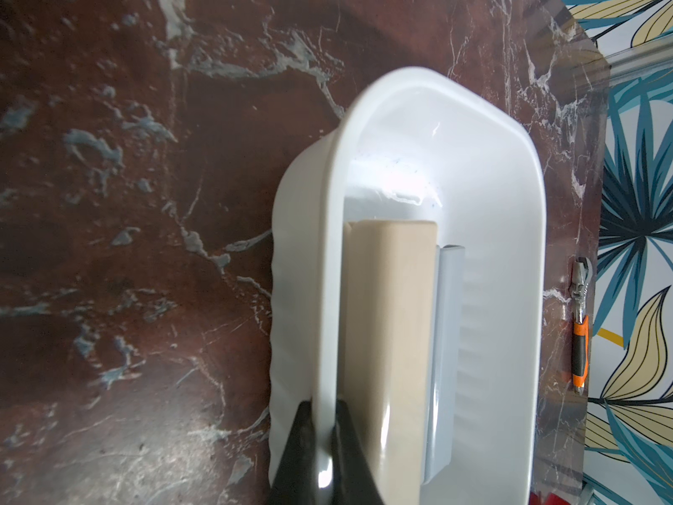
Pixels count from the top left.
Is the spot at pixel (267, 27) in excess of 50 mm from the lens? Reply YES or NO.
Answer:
YES
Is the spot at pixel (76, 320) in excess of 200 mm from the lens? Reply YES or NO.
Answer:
NO
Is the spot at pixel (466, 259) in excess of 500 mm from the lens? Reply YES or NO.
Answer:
NO
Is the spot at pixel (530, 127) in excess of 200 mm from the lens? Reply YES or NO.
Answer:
YES
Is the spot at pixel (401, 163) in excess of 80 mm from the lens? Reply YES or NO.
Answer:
YES
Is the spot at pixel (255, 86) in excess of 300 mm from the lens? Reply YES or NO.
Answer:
NO
